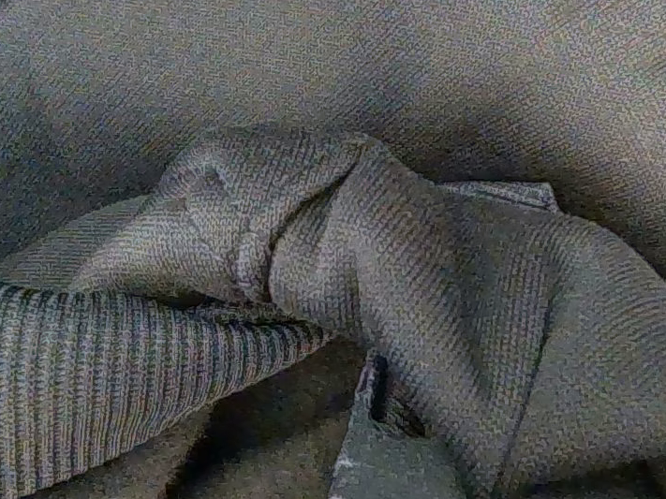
> depth of the spot at <641, 105>
Tell me briefly.
Looks like 10.7 centimetres.
> I want to know how far the spot at <125, 60> is from the camera. Tell me briefly.
Around 12.8 centimetres.
> Tell me the distance from the camera to the spot at <86, 76>. Answer in a sentence.
Its depth is about 13.0 centimetres.
> What's the depth to the spot at <430, 153>? Tell me briefly.
Estimated at 12.3 centimetres.
